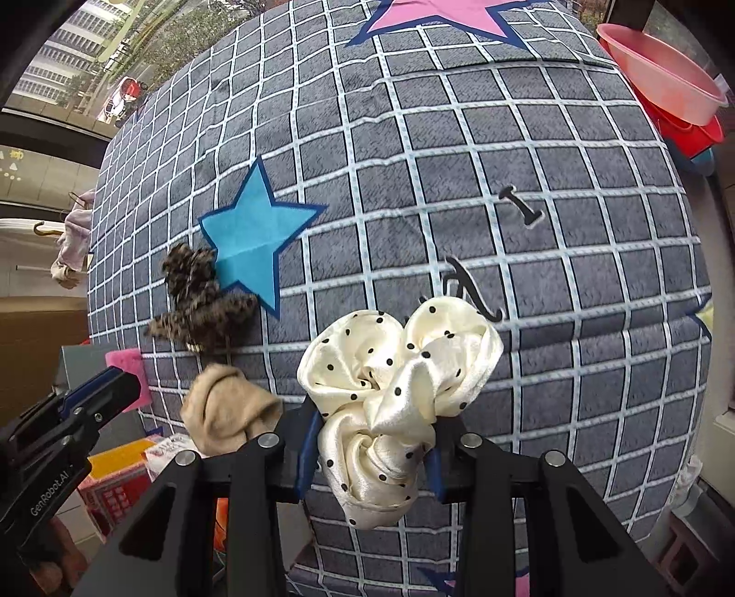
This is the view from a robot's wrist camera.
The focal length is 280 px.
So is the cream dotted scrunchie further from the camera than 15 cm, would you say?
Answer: No.
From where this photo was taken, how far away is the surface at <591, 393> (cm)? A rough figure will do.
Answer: Around 14 cm.
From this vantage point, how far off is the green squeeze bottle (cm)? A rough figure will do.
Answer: This image doesn't seem to have a green squeeze bottle in it.
